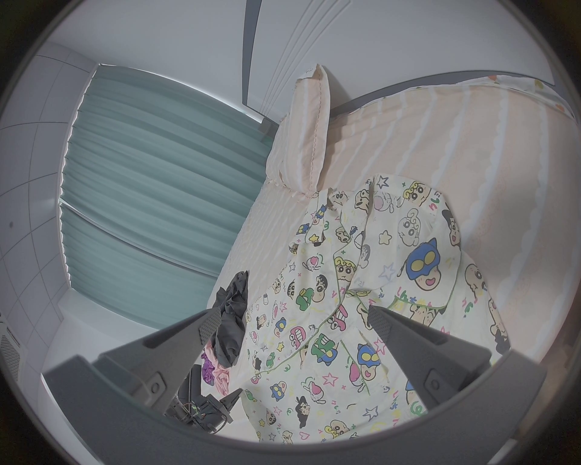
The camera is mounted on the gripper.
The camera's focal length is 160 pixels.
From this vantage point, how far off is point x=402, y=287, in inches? The depth is 5.8 inches.
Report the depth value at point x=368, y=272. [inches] Close to 8.6 inches.
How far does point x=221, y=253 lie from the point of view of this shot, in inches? 67.3 inches from the camera.
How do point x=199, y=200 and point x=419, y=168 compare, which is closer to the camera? Point x=419, y=168 is nearer.
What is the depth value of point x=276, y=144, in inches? It's about 32.9 inches away.
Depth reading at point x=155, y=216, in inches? It's about 51.9 inches away.
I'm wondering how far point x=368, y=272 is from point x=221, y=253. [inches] It comes to 69.0 inches.
